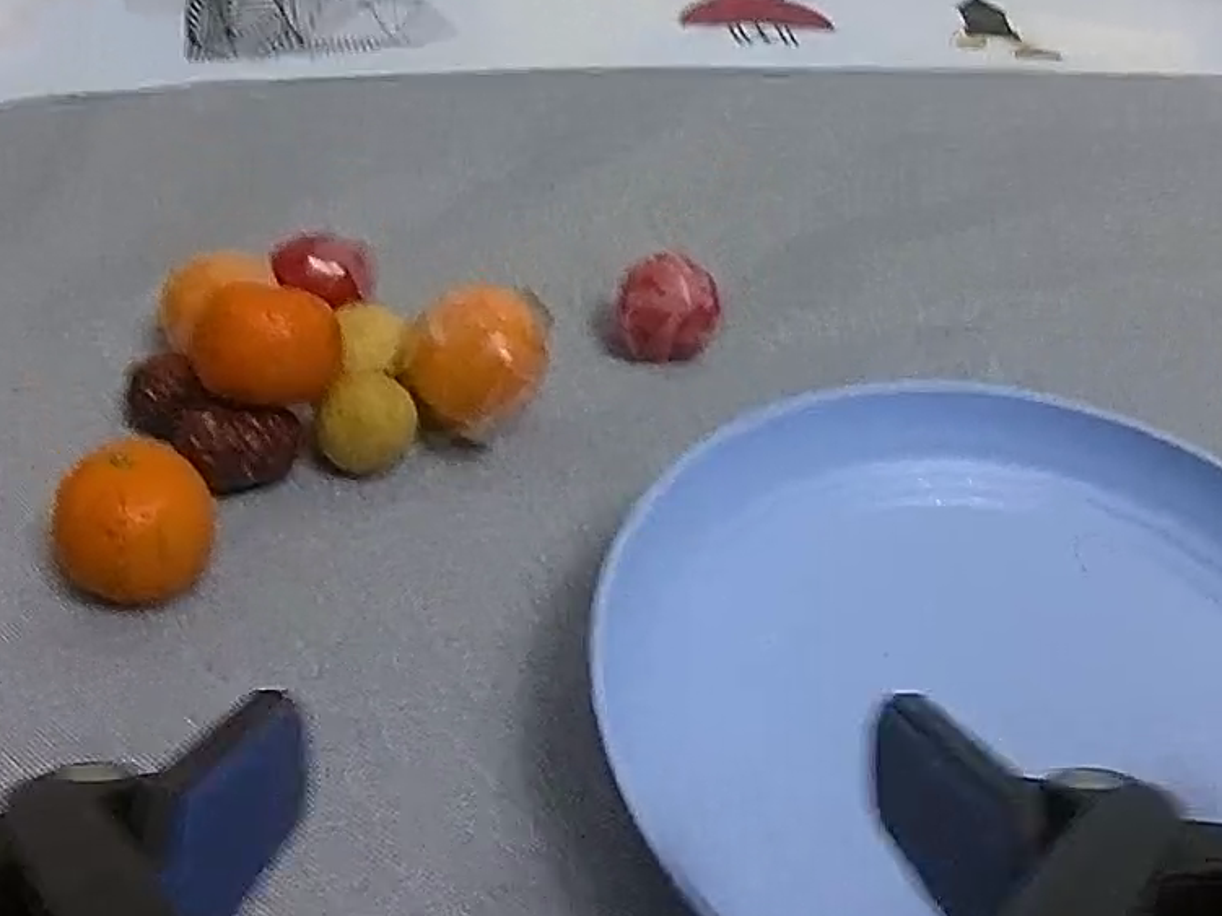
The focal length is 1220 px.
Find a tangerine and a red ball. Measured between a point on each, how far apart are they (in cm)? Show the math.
Tangerine: at (130, 513), depth ≈ 26.4 cm
Red ball: at (664, 308), depth ≈ 36.3 cm
Gap in the image plane ≈ 13.8 cm
Depth gap = 36.3 - 26.4 = 9.9 cm
Straight-line distance = sqrt(gap in the image plane^2 + depth gap^2) = sqrt(13.8^2 + 9.9^2) = 17.0 cm
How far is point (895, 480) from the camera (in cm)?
32.1
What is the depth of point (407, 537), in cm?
30.8
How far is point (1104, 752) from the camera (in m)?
0.264
